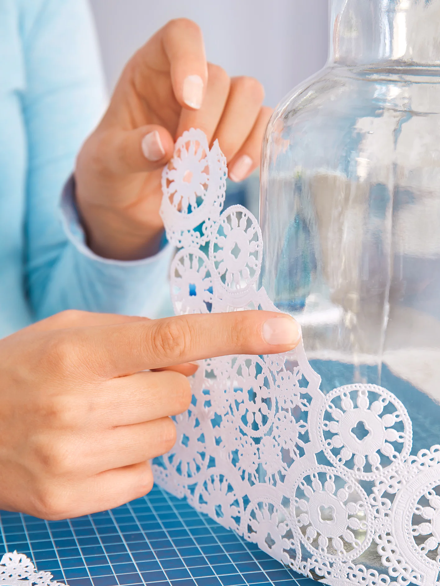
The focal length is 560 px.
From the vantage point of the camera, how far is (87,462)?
0.32m

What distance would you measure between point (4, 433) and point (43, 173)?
21.7 inches

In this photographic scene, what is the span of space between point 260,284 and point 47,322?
17cm

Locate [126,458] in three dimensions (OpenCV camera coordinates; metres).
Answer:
(-0.06, 0.10, 0.34)

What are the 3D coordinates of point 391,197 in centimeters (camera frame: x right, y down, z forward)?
(8, -4, 26)

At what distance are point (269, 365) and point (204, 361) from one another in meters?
0.07

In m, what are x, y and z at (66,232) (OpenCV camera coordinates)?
(-0.17, -0.07, 0.62)

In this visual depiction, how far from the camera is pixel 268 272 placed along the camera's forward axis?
0.31 m

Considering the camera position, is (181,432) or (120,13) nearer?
(181,432)

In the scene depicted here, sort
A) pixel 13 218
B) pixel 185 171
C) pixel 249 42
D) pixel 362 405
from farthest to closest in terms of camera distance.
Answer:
pixel 249 42, pixel 13 218, pixel 185 171, pixel 362 405

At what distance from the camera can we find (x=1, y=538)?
351 mm

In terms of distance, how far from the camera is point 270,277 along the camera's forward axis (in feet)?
1.02

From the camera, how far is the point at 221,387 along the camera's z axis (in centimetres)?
35

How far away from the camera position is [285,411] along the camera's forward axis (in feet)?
0.97

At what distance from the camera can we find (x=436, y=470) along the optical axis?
248 millimetres

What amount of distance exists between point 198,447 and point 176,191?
17 cm

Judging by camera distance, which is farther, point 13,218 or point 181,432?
point 13,218

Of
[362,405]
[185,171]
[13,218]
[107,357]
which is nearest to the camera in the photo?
[362,405]

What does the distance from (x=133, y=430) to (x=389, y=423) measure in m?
0.16

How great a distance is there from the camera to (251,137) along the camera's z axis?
45 centimetres

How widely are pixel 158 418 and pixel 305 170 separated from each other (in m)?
0.18

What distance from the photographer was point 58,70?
803mm

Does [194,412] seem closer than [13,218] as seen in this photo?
Yes
